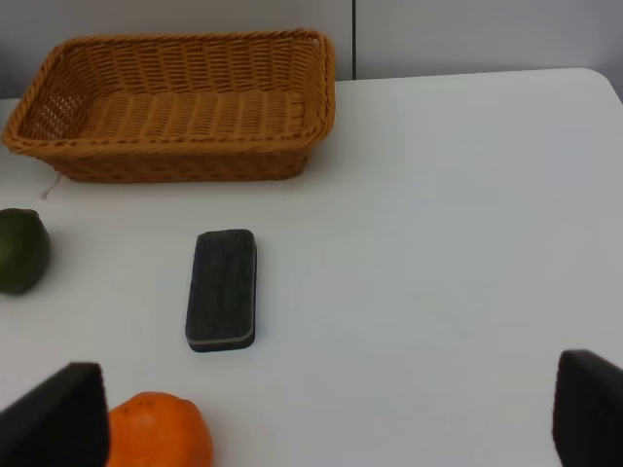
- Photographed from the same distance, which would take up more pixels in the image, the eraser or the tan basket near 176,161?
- the tan basket
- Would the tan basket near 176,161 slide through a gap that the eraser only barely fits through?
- no
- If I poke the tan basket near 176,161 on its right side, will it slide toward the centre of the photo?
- no
